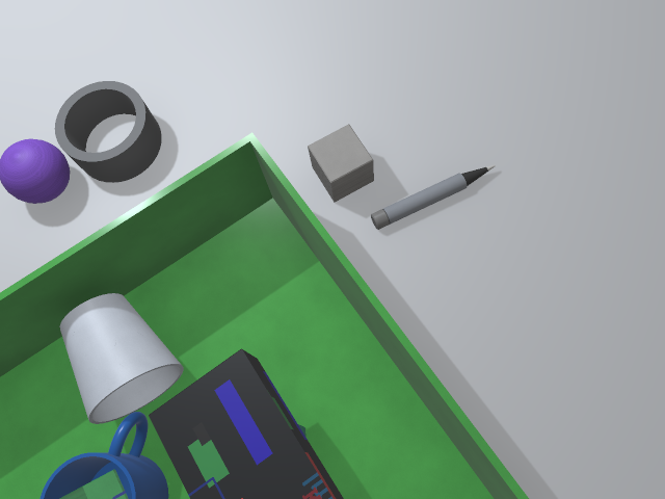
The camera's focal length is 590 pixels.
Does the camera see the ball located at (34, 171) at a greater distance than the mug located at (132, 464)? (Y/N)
Y.
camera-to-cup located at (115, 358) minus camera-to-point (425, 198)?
About -102 millimetres.
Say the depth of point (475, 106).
About 643 millimetres.
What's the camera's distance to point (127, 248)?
About 531 millimetres.
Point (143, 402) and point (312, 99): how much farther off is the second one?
About 107 millimetres.
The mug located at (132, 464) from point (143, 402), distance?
About 75 millimetres.
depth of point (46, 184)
About 598 millimetres.
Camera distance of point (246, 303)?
About 584 millimetres.
